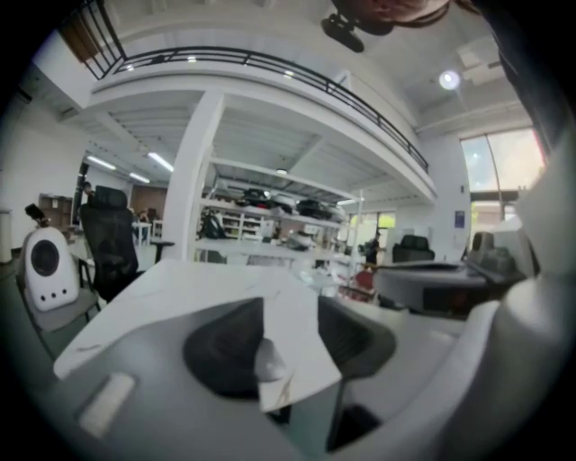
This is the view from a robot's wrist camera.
How far is point column 220, row 146 from me, looking through this camera?
A: 14.7 m B: 4.4 m C: 2.4 m D: 8.0 m
=> C
What's the difference between how far point column 350, row 244 is and how far point column 400, row 208 is from the camera?
A: 3.3 m B: 2.1 m C: 1.4 m D: 0.9 m
=> B
How far away from the viewer does point column 254, row 279 sit?
A: 0.6 m B: 0.3 m
=> A
Length of the straight line joining point column 400, row 208 and point column 250, row 201?
A: 5.0 m B: 2.8 m
=> A
quick q: point column 250, row 201 under 2.6 m from the cam?
A: Yes B: No
=> A
